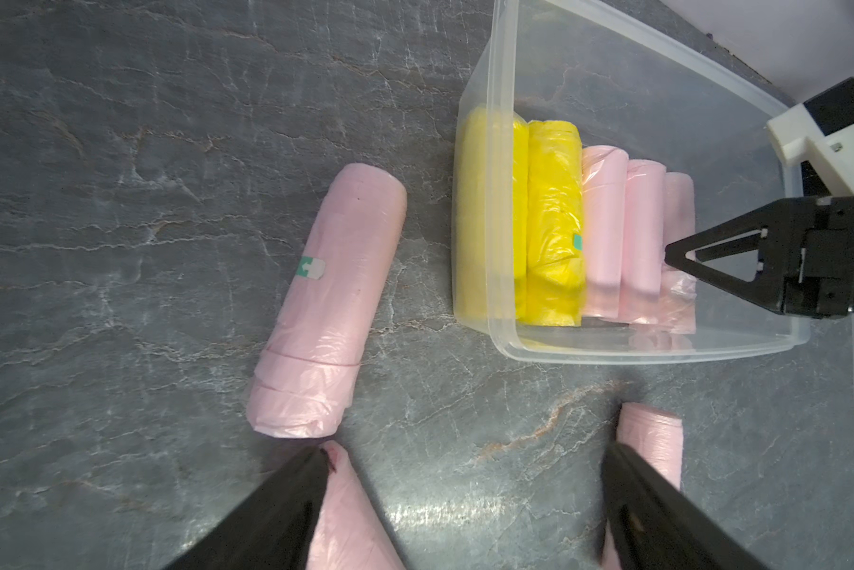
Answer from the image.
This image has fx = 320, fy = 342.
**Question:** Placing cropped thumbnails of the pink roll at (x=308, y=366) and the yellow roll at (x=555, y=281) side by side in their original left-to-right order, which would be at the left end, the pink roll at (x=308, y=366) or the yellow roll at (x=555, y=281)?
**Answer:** the pink roll

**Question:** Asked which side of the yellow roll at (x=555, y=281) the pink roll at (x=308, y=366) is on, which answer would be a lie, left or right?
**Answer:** right

